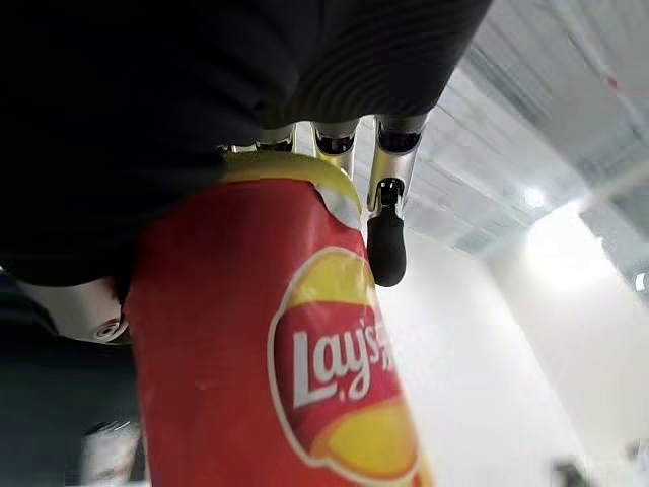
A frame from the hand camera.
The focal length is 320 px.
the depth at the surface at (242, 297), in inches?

3 in

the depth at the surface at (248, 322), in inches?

3 in

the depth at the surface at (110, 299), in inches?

3 in

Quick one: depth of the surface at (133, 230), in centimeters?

7 cm

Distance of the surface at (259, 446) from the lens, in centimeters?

6 cm

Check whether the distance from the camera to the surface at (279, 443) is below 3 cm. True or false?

false

